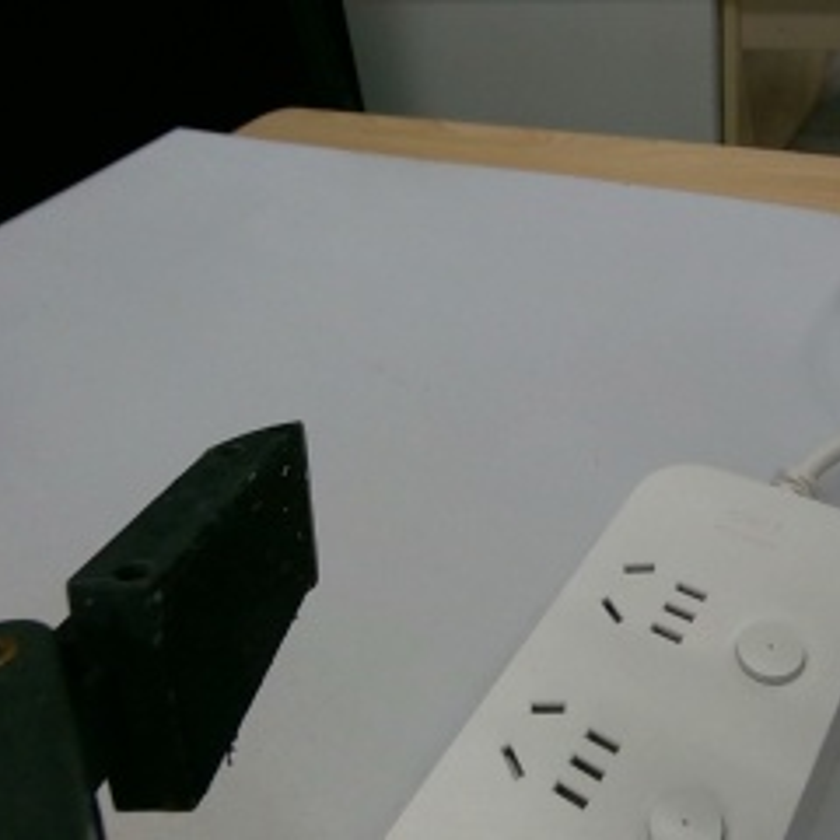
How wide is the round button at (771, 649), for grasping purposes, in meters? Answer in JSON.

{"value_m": 0.014}

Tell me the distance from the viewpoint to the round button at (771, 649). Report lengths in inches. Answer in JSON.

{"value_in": 6.6}

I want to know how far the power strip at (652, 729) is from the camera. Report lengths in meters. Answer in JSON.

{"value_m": 0.159}

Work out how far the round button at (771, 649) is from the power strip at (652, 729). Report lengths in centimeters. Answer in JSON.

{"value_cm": 3.2}

